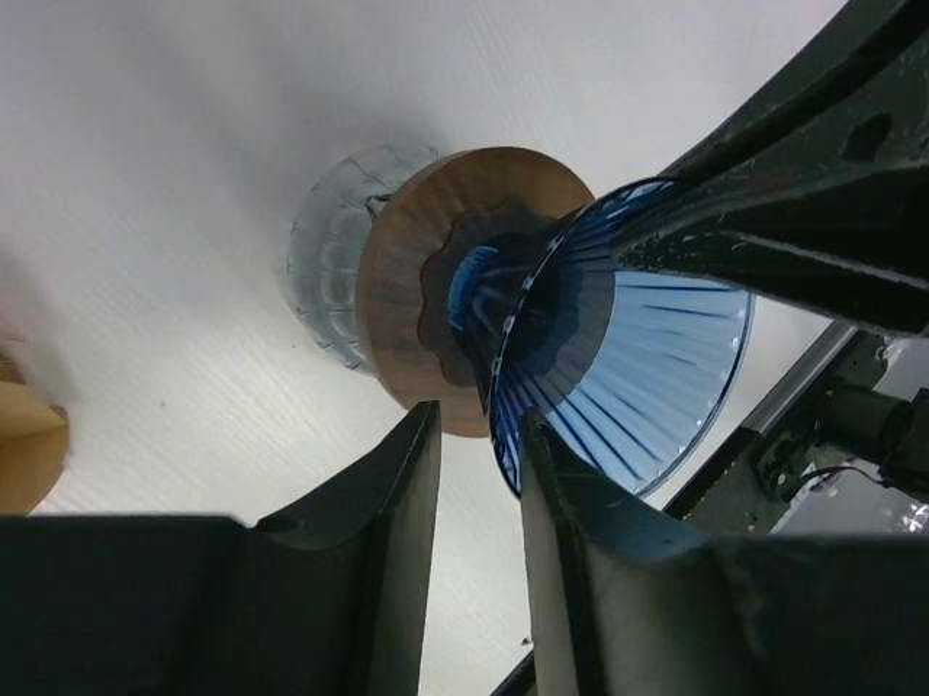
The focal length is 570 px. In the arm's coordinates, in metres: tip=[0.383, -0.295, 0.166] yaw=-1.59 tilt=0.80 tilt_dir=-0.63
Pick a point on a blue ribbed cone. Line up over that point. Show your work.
Blue ribbed cone: pixel (627, 355)
Where the gripper would land: (417, 385)
Offset right in the picture: about 0.064 m
Offset up in the picture: about 0.007 m
Picture right, in the arm's axes = (cos(yaw), sin(yaw)) = (cos(-1.59), sin(-1.59)) = (-0.019, -1.000)
Picture up, in the arm's axes = (-sin(yaw), cos(yaw)) = (1.000, -0.019)
Move = offset right * picture right + offset up * picture up = 0.064 * (-0.019, -1.000) + 0.007 * (1.000, -0.019) = (0.006, -0.064) m
Goal = tip + move = (0.383, -0.295) + (0.006, -0.064) = (0.389, -0.359) m
Distance to move = sqrt(0.006^2 + (-0.064)^2) = 0.064 m
Already lined up (within 0.02 m)? 0.064 >= 0.02, so no
